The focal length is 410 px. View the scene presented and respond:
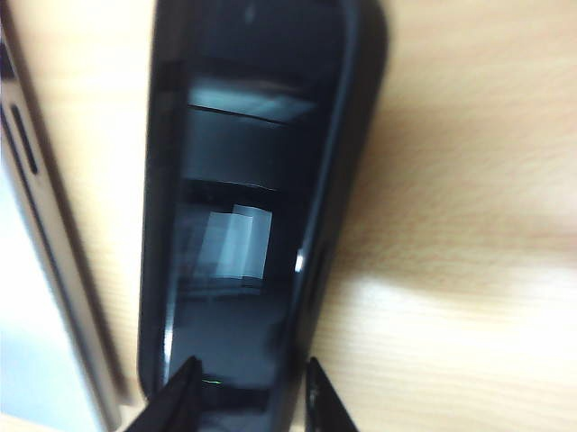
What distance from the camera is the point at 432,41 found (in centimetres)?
10.3

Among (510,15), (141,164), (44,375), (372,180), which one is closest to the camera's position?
(510,15)

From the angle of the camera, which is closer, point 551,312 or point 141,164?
point 551,312

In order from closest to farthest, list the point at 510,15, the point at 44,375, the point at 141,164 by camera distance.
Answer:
1. the point at 510,15
2. the point at 141,164
3. the point at 44,375

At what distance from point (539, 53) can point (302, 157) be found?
0.196ft

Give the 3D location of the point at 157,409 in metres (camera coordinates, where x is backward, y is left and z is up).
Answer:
(-0.079, 0.026, -0.038)

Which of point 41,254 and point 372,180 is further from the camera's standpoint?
point 41,254

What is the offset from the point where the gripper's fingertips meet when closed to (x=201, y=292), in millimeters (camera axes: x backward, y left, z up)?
(-19, 17, 16)

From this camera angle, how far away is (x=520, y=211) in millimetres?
109

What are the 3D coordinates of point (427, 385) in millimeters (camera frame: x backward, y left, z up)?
(-138, -45, -57)

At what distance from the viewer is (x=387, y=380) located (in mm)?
144

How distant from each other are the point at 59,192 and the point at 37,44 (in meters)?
0.058

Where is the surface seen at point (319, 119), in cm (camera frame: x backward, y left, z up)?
(-9.8, -0.6, 2.3)

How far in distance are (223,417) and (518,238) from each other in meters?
0.098

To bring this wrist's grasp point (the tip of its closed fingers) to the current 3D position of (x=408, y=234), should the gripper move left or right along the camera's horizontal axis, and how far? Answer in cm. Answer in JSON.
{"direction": "right", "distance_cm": 4.3}

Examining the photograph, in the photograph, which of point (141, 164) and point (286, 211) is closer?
point (286, 211)

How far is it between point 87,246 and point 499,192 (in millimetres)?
163

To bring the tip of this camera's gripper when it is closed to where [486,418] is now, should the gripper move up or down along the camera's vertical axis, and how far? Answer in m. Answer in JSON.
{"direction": "down", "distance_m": 0.029}

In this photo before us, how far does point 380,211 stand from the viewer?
4.88 inches

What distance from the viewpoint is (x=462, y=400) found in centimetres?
13.5

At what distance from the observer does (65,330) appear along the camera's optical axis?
0.177 meters

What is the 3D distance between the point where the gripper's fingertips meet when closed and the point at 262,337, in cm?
2.0

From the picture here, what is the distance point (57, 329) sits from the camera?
0.182 meters

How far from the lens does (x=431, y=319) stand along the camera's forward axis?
129 millimetres

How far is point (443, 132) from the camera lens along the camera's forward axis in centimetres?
11.0

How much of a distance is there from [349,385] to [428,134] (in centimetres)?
9.5

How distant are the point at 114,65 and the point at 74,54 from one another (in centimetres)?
1.9
